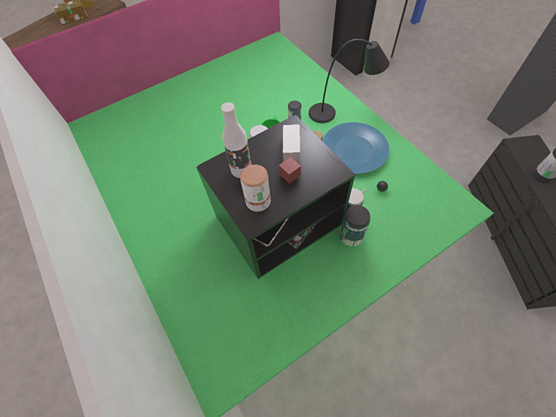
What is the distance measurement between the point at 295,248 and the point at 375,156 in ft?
1.65

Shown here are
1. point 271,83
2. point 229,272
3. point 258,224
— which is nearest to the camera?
point 258,224

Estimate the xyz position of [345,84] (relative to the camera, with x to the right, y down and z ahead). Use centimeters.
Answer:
(53.6, -98.1, 269.8)

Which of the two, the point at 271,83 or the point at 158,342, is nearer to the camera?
the point at 158,342

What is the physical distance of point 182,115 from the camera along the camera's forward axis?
1.51 meters

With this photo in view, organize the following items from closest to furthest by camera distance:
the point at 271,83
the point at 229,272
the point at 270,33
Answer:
the point at 229,272, the point at 271,83, the point at 270,33

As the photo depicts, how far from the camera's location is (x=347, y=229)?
1069 millimetres

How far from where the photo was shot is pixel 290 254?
113.1 cm

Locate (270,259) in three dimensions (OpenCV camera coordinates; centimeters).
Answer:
(-2.4, 16.8, 112.4)

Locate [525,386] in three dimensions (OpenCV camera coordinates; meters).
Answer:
(1.146, 0.827, 1.582)

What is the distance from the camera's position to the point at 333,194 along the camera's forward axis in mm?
1078

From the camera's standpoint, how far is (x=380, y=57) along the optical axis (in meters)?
1.19

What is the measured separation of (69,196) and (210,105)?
822mm

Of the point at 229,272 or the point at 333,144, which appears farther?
the point at 333,144

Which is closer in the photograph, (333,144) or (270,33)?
(333,144)

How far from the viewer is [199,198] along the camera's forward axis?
1.28 metres

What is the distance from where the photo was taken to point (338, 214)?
45.18 inches

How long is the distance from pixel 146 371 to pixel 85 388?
243 mm

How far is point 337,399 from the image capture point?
5.210ft

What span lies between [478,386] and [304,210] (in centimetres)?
130.2

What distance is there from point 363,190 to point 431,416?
3.642ft

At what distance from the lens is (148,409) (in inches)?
22.95

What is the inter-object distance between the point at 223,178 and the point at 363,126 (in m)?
0.71
